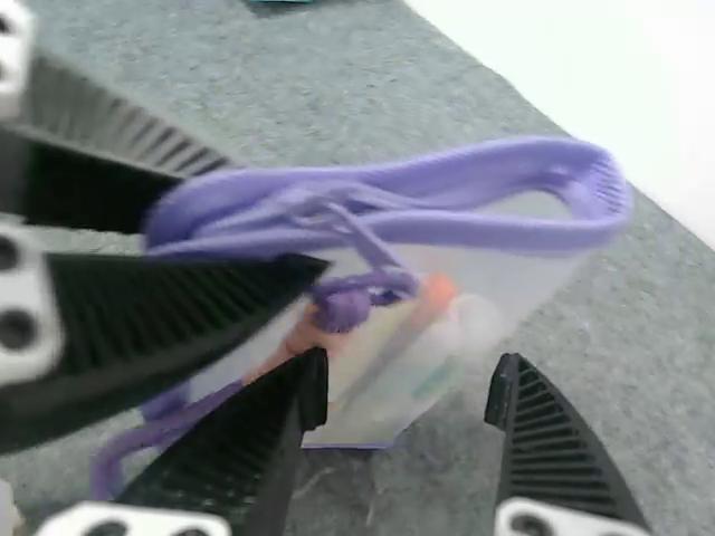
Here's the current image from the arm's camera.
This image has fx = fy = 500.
Next: depth of pixel 675,159 minus depth of pixel 457,515. [cm] Answer: 13.7
the depth at pixel 687,289? [cm] Answer: 39.4
Under 60 cm from the camera, pixel 679,242? Yes or no? Answer: Yes.
What's the depth of pixel 634,84 in this frame? [cm] Answer: 41.6
Tell me how far into the scene pixel 483,455 sits, measured from the camera. [cm] Answer: 30.2
Estimate depth: pixel 516,419. [cm] Answer: 11.0
